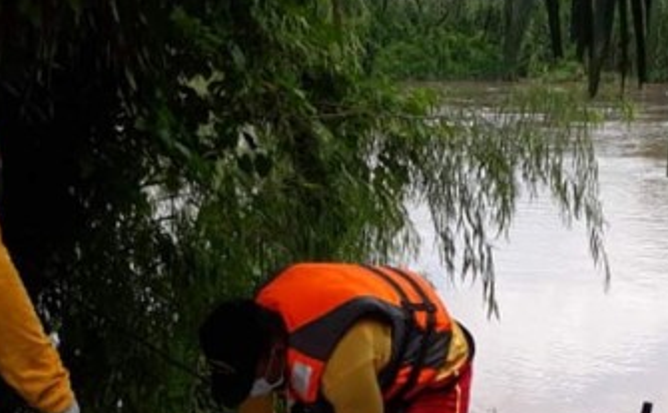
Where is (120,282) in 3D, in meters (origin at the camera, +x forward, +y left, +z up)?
(4.89, 0.70, -0.25)

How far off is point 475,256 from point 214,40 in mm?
2320

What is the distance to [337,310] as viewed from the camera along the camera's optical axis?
3129mm

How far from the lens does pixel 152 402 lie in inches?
201

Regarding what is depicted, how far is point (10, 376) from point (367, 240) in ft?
11.4

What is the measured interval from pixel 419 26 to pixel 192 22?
1387mm

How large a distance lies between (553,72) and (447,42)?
3.67 feet

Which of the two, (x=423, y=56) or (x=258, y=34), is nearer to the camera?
(x=258, y=34)

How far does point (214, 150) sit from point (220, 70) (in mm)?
323

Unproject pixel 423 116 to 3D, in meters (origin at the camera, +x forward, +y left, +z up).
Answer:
(5.68, -0.35, 0.35)

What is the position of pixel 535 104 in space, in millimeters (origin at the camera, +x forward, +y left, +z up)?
(6348, -871, 440)

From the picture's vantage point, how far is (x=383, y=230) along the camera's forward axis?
5.79 m

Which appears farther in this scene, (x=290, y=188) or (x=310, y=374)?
(x=290, y=188)

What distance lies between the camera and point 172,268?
5.03 meters

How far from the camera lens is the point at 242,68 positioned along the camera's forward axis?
4550mm

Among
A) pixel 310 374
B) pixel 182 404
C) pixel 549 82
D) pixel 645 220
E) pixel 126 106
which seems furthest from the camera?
pixel 645 220

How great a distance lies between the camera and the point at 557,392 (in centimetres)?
906

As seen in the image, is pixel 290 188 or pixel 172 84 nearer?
pixel 172 84

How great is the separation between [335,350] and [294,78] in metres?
2.00

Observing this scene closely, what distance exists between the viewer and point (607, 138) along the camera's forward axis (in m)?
20.0

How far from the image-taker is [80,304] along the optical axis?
15.9 feet

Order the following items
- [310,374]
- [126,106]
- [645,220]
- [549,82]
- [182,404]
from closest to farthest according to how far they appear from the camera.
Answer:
1. [310,374]
2. [126,106]
3. [182,404]
4. [549,82]
5. [645,220]

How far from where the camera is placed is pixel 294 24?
485 centimetres
